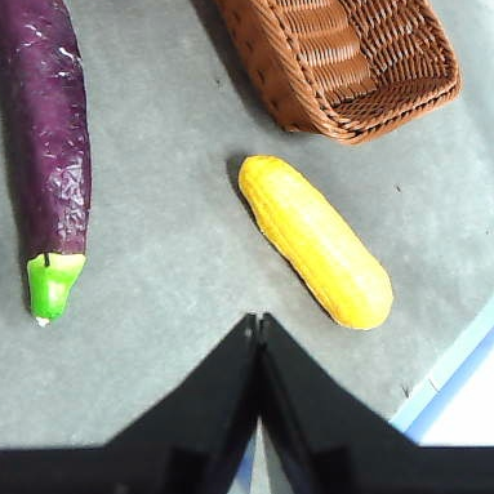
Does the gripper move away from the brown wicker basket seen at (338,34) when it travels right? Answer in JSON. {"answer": false}
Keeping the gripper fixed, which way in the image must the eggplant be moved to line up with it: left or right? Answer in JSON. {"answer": "right"}
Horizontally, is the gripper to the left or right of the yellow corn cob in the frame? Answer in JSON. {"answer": "left"}
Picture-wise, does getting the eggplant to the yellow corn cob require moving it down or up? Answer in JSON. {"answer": "down"}
